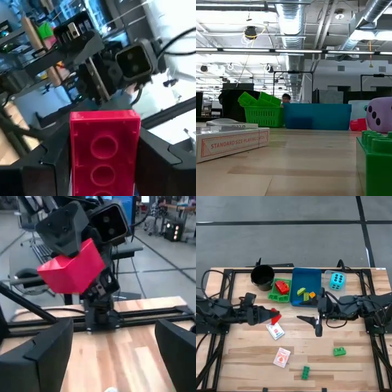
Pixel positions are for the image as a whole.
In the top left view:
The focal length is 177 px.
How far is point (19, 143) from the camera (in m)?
0.698
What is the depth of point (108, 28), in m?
4.460
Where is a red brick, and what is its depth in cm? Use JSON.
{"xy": [104, 152], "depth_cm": 8.2}
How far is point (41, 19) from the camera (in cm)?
392.0
